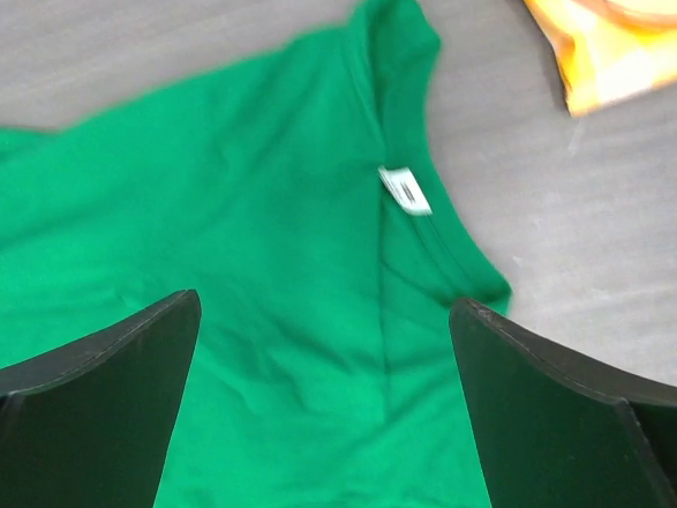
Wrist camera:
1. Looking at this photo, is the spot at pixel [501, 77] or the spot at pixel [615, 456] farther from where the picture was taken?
spot at pixel [501, 77]
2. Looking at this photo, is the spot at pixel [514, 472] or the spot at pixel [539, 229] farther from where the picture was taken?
spot at pixel [539, 229]
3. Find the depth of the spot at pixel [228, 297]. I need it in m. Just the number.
0.294
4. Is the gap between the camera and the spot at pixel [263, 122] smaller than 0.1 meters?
No.
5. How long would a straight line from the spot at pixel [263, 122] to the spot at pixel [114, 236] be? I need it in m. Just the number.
0.126
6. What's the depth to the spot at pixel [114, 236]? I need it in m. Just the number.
0.299
